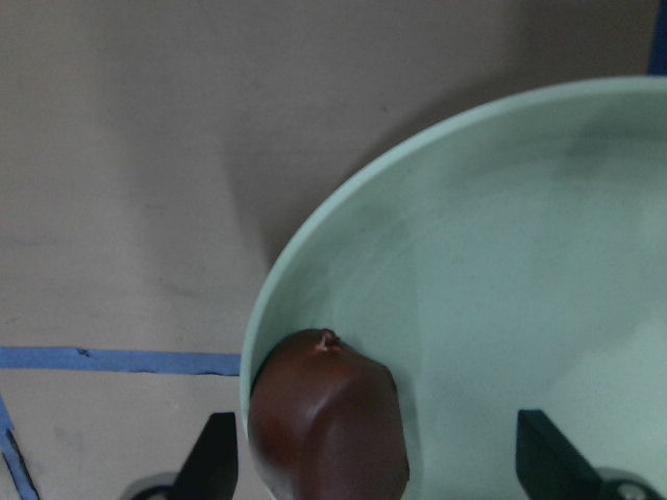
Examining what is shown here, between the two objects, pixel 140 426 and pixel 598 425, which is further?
pixel 140 426

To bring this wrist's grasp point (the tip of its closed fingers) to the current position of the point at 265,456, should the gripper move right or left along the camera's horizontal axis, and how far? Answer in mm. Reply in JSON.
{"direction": "left", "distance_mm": 33}

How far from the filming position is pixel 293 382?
0.457 ft

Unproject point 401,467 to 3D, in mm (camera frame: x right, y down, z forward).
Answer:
(20, 68, 150)

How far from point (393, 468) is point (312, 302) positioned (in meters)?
0.056

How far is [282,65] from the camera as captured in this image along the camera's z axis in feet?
0.444

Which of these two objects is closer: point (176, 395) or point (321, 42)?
point (321, 42)

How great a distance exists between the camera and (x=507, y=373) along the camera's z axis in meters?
0.163

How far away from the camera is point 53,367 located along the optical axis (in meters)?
0.191

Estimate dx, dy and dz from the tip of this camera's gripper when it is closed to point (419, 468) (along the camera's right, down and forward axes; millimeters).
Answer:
(19, 25, 23)

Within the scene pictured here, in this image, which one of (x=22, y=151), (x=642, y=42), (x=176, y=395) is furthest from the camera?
(x=176, y=395)

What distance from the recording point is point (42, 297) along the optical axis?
0.178 meters

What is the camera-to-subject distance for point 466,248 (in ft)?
0.480

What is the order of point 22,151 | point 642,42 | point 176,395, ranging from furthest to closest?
point 176,395 → point 22,151 → point 642,42

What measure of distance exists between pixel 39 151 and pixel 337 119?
3.86 inches

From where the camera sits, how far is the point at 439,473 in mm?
183

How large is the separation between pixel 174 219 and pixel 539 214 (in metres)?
0.114

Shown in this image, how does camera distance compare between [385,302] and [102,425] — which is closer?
[385,302]

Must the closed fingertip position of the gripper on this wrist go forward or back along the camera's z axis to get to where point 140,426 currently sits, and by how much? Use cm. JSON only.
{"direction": "forward", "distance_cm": 3.7}

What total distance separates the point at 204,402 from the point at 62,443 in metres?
0.075

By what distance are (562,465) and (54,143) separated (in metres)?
0.172

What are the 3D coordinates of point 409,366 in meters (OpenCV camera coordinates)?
(0.024, 0.040, 0.166)

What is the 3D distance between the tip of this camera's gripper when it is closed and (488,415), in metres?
0.042

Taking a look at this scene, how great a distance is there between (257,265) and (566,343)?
0.104m

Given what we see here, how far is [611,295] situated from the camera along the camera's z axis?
0.147m

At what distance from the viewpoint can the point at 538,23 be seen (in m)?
0.123

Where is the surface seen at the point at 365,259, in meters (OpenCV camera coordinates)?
(0.008, 0.003, 0.148)
